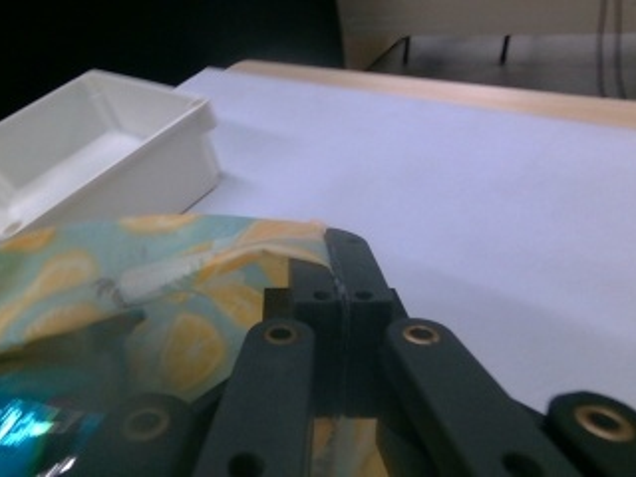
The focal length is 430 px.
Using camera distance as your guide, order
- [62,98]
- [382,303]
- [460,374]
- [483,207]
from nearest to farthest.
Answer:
[460,374]
[382,303]
[483,207]
[62,98]

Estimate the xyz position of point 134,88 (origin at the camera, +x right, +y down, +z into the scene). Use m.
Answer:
(-0.199, -0.163, 0.451)

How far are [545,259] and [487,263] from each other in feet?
0.10

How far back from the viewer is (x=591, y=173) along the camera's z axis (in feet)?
0.97

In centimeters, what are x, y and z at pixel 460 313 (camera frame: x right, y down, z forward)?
(7.9, 4.2, 24.8)

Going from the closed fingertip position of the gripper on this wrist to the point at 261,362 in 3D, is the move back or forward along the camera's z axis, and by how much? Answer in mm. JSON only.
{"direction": "back", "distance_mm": 49}

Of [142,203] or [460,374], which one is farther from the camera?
[142,203]

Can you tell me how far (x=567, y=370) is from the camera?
0.21 meters

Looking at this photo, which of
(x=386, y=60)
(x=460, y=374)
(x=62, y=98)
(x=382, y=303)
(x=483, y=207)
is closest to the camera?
(x=460, y=374)

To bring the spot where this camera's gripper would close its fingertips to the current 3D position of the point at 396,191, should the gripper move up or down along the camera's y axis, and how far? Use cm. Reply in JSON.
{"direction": "up", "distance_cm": 4.4}

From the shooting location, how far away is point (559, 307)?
0.774 feet

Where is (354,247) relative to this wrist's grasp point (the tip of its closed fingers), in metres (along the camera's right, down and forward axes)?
(0.009, -0.006, 0.003)

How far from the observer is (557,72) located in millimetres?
1562

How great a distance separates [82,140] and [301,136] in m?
0.32

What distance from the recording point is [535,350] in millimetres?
223

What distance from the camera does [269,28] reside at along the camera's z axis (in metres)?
1.10

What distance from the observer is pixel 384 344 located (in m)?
0.07

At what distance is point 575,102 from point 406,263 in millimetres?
235

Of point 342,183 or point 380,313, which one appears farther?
point 342,183

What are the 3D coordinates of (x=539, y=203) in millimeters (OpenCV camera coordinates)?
(142, -22, 289)

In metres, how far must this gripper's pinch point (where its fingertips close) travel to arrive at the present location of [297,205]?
0.24

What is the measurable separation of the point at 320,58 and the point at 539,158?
42.61 inches

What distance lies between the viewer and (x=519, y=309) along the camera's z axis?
0.789ft

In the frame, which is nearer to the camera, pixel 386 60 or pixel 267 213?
pixel 267 213

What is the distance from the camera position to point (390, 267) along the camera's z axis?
0.28m

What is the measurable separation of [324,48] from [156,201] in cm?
107.1

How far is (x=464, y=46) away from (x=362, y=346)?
2.07 metres
